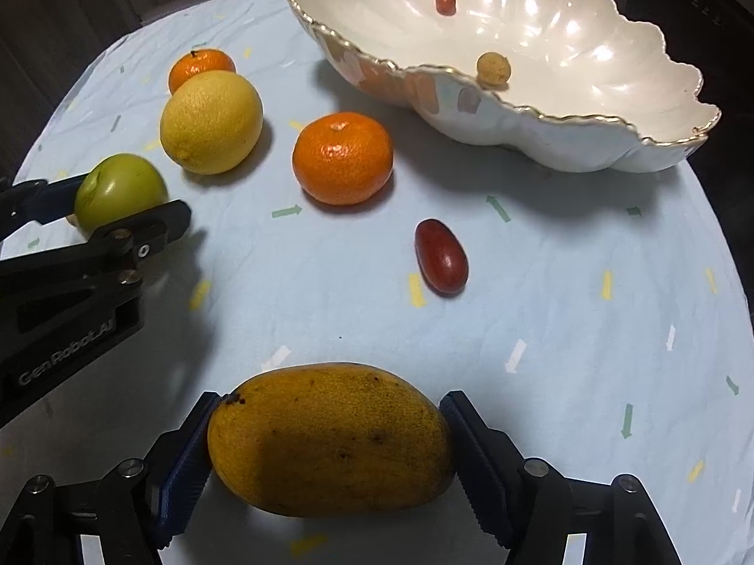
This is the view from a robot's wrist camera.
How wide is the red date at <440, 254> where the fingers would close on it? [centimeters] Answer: Maybe 1.9 cm.
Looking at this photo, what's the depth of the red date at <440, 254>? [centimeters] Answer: About 13.4 cm from the camera.
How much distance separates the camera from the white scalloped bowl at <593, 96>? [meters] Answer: Depth: 0.171 m.
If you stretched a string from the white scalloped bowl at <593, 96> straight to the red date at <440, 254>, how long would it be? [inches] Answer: About 7.9 in, straight-line.
